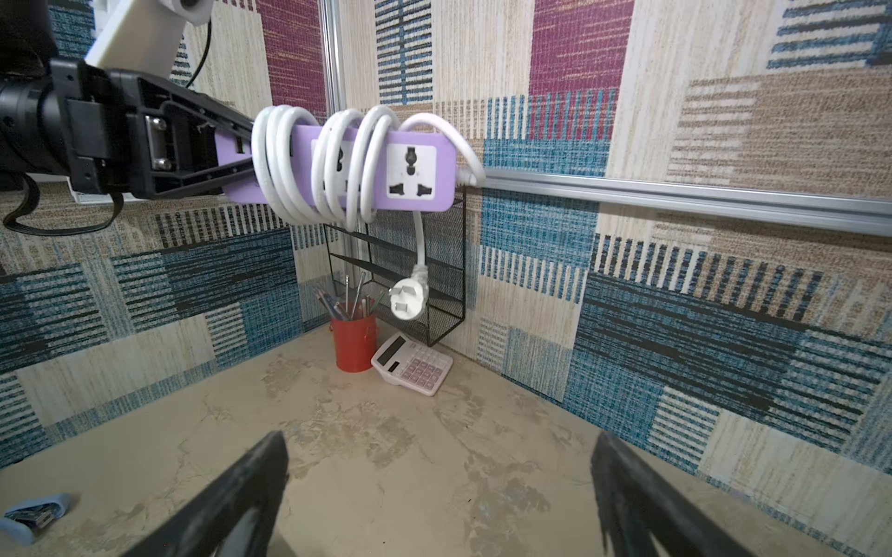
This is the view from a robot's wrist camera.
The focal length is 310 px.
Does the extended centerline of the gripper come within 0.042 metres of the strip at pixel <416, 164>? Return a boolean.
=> false
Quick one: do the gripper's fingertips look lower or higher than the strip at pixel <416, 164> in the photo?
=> In the photo, the gripper's fingertips appear lower than the strip at pixel <416, 164>.
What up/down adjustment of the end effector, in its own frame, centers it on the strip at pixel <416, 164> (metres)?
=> Move the gripper 0.055 metres up.
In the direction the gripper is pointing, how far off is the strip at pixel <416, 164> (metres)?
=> 0.163 metres more.
